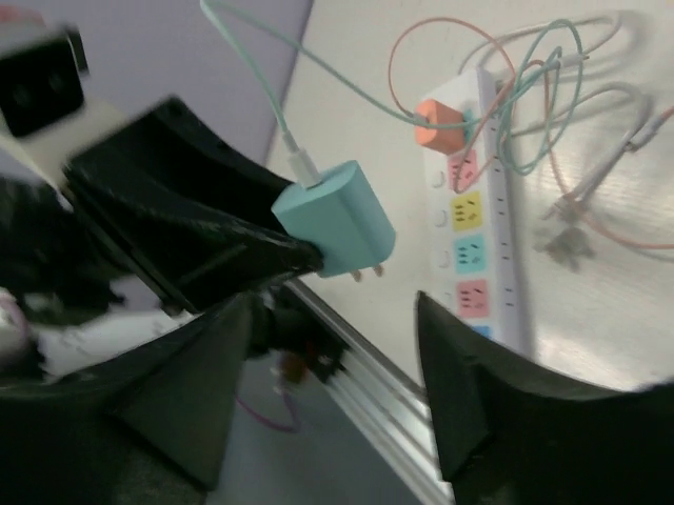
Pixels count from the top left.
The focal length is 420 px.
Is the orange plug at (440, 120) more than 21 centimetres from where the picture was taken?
yep
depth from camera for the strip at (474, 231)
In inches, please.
Depth: 15.2 inches.
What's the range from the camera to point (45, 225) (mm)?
Approximately 240 millimetres.
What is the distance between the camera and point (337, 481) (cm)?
It's about 54.2 centimetres away.
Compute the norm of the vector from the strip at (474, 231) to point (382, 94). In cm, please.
The distance is about 27.7 centimetres.
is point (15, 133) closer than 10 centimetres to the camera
nope
